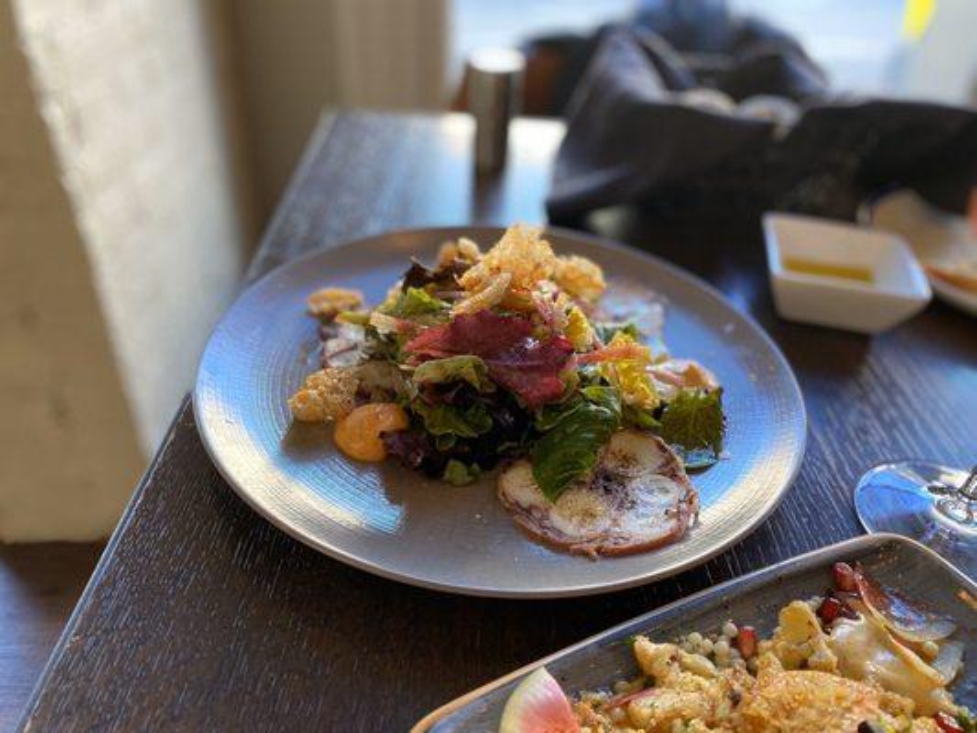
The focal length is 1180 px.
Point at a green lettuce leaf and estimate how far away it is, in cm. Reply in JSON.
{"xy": [574, 438], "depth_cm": 49.8}
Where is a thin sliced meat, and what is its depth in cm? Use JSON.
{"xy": [609, 501], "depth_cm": 48.9}
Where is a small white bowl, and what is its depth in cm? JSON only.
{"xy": [838, 290], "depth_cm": 65.2}
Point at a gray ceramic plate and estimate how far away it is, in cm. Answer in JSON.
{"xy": [470, 514], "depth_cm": 48.2}
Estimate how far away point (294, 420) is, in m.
0.520
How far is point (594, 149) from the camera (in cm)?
79.0
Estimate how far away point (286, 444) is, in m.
0.506
